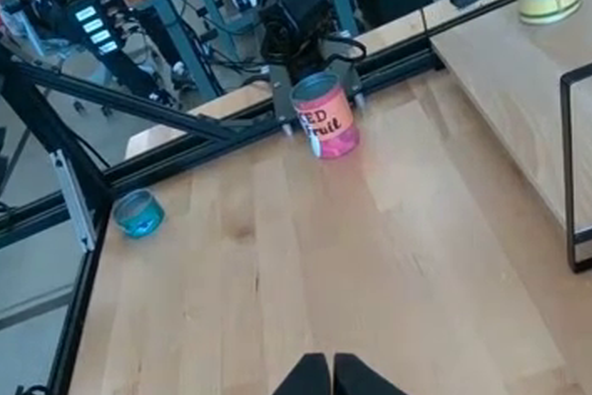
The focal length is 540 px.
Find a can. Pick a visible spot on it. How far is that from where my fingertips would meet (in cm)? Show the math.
Where the fingertips would meet: at (337, 370), depth ≈ 10.9 cm
Can: at (321, 101), depth ≈ 63.4 cm
Forward = object depth - fingertip depth = 63.4 - 10.9 = 52.5 cm
Right of the fingertips ≈ 3.3 cm
Down from the fingertips ≈ -22.5 cm
Distance = √(forward² + right² + down²) = √(52.5² + 3.3² + (-22.5)²) = 57.2 cm
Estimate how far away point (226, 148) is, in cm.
79.8
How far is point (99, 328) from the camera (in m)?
0.645
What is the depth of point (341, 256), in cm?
56.3
